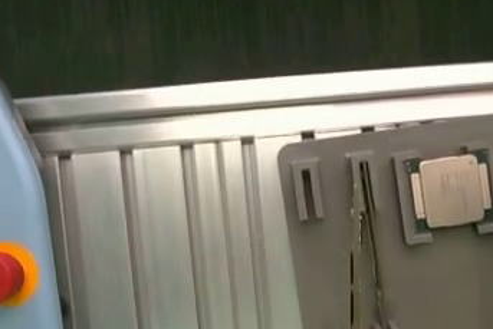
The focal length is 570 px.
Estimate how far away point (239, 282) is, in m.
0.374
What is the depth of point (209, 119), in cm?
37.0
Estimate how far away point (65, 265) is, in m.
0.368
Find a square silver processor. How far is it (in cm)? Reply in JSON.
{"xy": [453, 196], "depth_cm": 35.6}
